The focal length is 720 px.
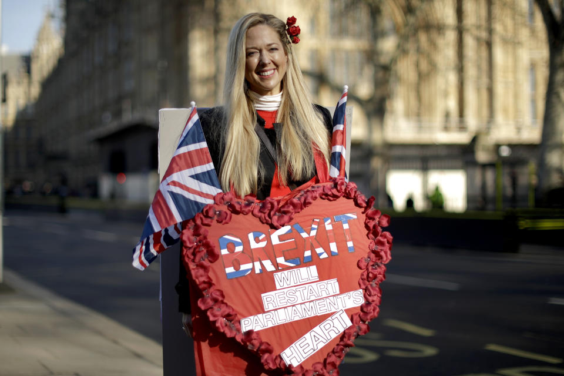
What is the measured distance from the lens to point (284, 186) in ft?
8.68

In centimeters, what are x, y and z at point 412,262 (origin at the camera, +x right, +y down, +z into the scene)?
(268, 153, 1484)

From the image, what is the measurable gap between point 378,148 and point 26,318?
18494mm

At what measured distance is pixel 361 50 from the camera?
45.7 metres

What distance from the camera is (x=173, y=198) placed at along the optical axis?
2.58 metres

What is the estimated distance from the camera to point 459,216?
1861 centimetres

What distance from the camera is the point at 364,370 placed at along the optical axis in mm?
5824

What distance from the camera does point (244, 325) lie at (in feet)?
8.16

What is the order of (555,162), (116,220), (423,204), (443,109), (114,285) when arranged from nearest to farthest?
(114,285), (555,162), (423,204), (116,220), (443,109)

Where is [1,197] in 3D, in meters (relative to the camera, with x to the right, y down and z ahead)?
(-4.49, 0.15, 11.55)

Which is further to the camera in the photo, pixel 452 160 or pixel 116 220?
pixel 116 220

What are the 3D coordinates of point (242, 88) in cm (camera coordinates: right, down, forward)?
(-15, -37, 270)

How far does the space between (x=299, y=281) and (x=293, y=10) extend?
42865 millimetres

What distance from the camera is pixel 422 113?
47312 millimetres

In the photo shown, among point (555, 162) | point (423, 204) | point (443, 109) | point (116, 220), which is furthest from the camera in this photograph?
point (443, 109)

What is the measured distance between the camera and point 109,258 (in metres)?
16.3

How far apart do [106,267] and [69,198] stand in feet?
135

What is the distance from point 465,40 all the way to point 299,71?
102 ft

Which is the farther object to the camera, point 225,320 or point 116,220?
point 116,220

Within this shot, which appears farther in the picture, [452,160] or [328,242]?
[452,160]

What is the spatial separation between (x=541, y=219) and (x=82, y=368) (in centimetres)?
1346

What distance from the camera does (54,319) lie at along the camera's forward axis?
7660 mm

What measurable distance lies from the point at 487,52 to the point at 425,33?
71.7ft
